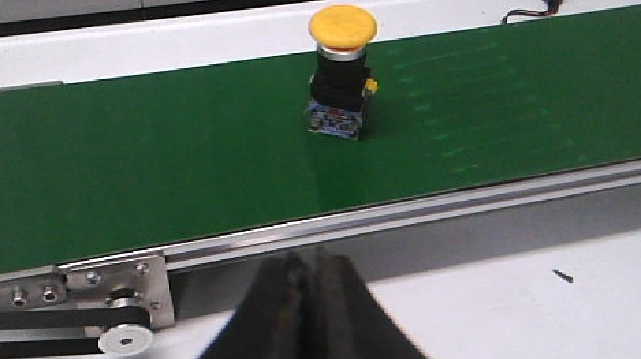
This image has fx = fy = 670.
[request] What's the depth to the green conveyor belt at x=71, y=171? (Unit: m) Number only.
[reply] 0.389
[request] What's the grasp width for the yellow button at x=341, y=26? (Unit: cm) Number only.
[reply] 3.6
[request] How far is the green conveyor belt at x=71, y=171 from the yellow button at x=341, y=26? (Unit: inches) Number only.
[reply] 6.9
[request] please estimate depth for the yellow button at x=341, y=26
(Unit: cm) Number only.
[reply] 35.8
